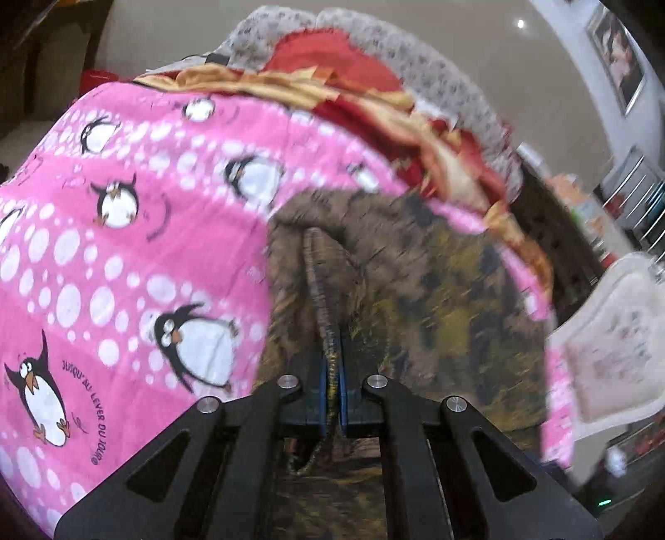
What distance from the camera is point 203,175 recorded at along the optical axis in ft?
0.57

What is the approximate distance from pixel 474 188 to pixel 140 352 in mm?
447

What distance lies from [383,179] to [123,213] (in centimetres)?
24.7

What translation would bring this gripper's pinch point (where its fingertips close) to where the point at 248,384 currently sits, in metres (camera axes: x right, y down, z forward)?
(-0.046, 0.029, 0.001)

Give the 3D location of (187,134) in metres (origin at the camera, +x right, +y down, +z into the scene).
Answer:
(-0.123, -0.120, 0.175)

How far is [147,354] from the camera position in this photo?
0.10 m

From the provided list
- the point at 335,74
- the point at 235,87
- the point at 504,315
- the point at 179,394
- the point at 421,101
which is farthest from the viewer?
the point at 421,101

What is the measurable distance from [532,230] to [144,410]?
4.746 ft

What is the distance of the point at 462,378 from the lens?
201 millimetres

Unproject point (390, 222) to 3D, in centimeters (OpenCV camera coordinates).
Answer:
(5.6, -4.4, 22.3)

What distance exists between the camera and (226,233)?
0.17 m

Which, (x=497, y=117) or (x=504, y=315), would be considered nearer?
(x=504, y=315)

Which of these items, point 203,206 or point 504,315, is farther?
point 504,315

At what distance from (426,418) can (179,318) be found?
131 millimetres

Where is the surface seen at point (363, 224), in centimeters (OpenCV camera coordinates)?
(2.8, -3.8, 20.5)

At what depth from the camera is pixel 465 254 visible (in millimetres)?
256

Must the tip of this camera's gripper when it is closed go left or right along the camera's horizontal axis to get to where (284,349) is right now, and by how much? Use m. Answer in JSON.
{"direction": "left", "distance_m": 0.026}

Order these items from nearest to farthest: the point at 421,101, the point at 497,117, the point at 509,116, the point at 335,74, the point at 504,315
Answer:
the point at 504,315
the point at 335,74
the point at 421,101
the point at 497,117
the point at 509,116

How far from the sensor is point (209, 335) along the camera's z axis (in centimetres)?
13.3

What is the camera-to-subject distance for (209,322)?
13.6 cm

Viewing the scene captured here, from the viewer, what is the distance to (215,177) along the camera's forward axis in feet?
0.59

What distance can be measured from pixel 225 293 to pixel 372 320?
10.5 cm

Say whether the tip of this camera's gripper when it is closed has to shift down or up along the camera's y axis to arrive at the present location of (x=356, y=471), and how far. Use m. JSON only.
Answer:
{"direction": "down", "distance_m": 0.090}

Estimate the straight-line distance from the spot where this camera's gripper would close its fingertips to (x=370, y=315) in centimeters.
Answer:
6.3

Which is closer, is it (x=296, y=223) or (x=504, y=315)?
(x=296, y=223)

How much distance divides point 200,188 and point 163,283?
3.23 inches

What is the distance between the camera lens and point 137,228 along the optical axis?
130 mm
